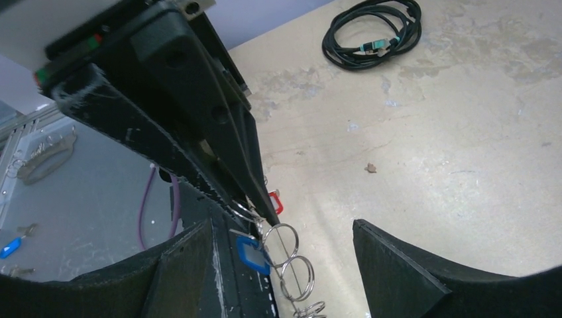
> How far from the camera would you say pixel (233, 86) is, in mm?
Close to 168 mm.
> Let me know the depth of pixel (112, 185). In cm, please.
Pixel (112, 185) sits about 52.6 cm away.
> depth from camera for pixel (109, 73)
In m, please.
0.114 m.
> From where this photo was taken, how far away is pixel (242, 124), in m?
It's 0.173 m away.
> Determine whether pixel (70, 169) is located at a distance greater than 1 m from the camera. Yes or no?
No.
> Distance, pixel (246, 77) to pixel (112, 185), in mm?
325 mm or so.
